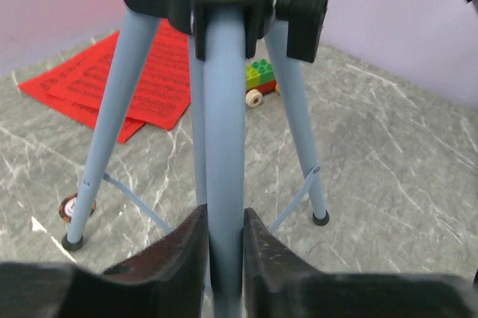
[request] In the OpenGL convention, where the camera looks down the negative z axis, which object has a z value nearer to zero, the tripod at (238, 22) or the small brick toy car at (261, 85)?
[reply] the tripod
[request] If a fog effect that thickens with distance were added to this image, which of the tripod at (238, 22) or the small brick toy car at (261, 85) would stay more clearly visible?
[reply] the tripod
